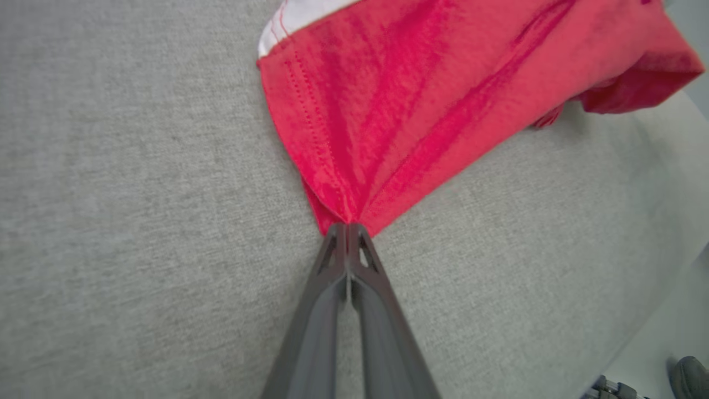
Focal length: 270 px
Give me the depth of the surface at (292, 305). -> 93 millimetres
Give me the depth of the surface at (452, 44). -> 120 millimetres
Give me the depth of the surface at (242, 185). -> 100 millimetres
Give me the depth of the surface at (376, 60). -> 120 millimetres
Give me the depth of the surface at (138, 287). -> 79 millimetres
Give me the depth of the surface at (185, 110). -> 103 millimetres
